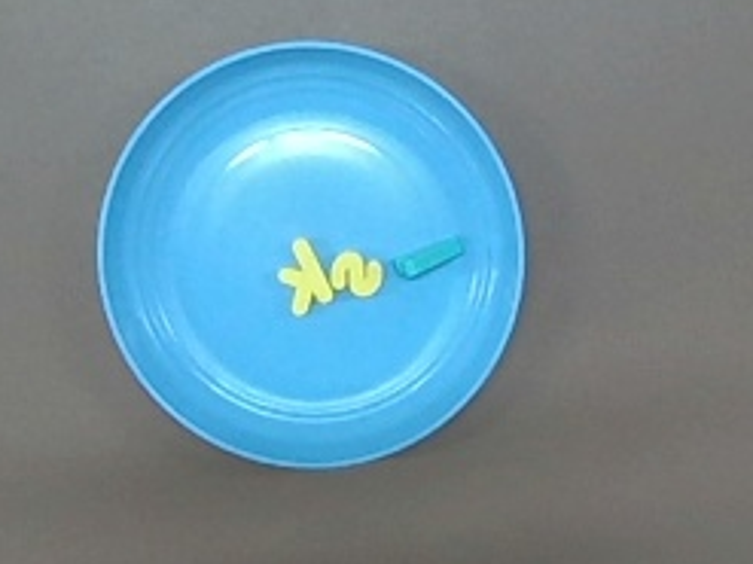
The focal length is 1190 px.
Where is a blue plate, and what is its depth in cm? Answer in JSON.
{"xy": [312, 233], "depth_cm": 56.2}
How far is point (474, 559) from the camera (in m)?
0.602
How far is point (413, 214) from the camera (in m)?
0.561
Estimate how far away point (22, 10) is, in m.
0.545
